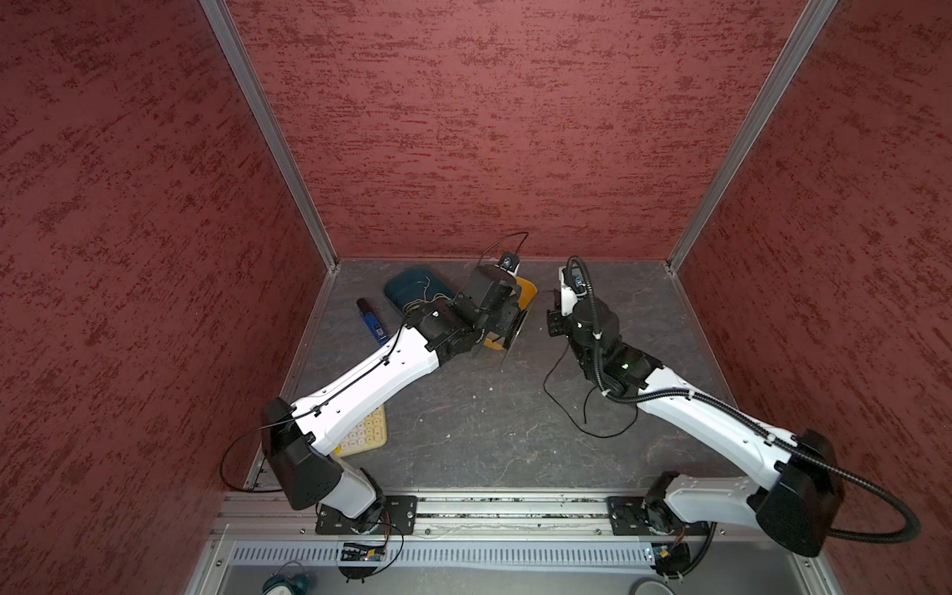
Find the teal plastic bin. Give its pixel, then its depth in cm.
(409, 287), 114.9 cm
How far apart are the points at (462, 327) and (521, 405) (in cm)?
49.7
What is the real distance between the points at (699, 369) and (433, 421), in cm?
73.3
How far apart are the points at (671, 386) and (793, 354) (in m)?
0.492
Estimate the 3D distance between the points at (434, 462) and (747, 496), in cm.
59.9
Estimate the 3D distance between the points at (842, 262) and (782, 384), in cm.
29.8
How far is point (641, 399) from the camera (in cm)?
54.1
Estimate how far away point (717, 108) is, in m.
0.873
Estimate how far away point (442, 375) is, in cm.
97.1
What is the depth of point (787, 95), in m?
0.813
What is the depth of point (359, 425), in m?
0.860
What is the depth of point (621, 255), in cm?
126.0
